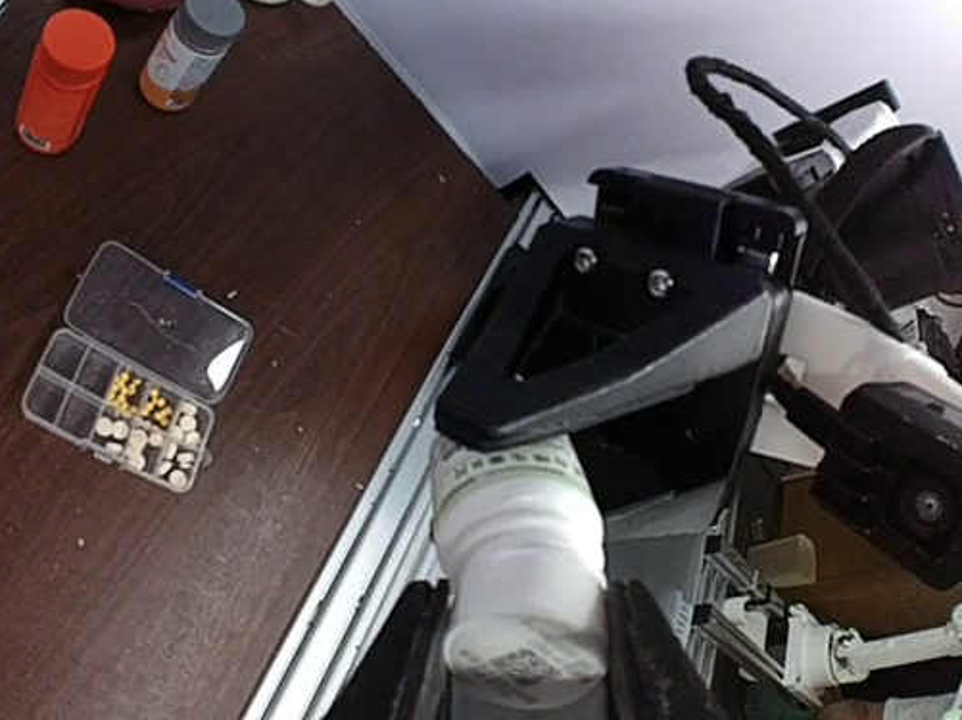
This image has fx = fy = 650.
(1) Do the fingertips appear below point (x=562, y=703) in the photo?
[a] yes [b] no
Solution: b
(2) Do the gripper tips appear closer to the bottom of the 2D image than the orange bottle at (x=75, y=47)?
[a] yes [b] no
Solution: a
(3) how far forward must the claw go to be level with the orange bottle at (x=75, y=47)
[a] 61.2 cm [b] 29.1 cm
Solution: b
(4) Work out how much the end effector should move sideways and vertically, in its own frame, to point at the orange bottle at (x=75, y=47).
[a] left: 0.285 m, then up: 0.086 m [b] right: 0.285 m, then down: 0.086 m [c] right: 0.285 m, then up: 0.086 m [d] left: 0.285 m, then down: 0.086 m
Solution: a
